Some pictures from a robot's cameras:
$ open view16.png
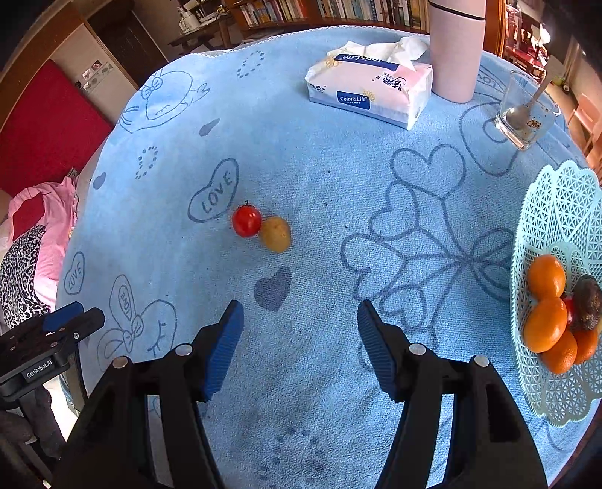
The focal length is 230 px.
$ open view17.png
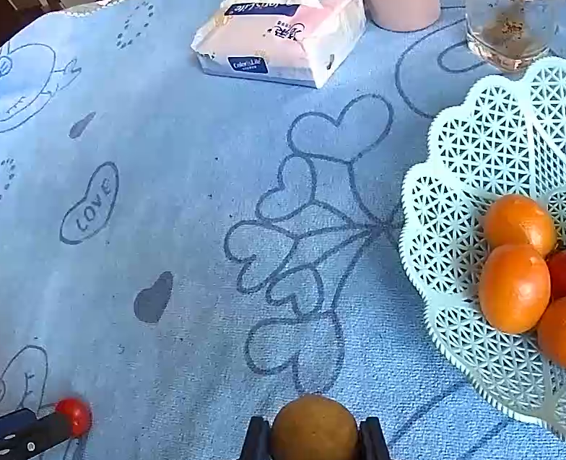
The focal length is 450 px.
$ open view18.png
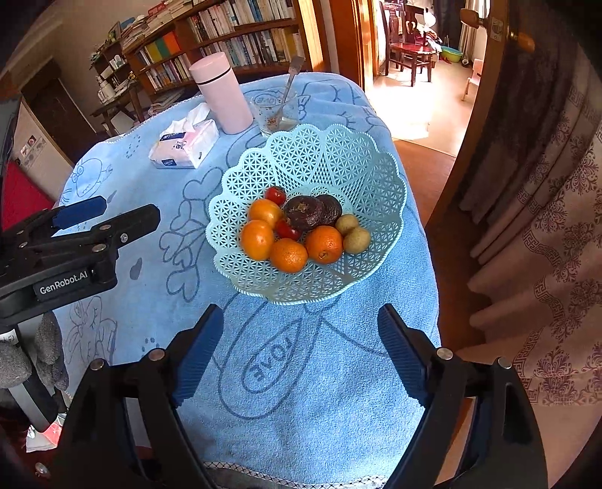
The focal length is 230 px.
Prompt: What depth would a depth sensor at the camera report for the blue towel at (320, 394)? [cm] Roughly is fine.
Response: 18

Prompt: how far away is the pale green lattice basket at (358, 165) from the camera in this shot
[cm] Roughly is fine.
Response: 25

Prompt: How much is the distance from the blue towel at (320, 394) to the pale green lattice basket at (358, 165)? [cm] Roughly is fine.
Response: 25

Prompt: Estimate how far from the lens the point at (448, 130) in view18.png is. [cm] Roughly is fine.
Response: 134

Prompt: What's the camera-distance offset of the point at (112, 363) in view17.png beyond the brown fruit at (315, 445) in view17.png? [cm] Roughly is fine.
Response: 18

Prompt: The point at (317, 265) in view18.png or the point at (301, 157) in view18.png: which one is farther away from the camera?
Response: point at (301, 157) in view18.png

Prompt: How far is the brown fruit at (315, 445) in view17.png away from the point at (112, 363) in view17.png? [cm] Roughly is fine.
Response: 22

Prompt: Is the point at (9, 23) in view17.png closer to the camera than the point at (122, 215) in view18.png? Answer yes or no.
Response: No.

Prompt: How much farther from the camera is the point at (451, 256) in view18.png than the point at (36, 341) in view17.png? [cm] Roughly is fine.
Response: 54

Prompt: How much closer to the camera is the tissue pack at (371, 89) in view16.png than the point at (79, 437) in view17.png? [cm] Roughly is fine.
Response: 8

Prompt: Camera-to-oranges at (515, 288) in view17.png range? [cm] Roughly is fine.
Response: 18

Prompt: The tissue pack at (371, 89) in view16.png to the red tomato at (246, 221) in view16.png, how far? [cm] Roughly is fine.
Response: 17

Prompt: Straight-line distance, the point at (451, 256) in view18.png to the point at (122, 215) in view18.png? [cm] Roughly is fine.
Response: 107

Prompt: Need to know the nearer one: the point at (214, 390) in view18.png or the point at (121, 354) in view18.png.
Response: point at (214, 390) in view18.png

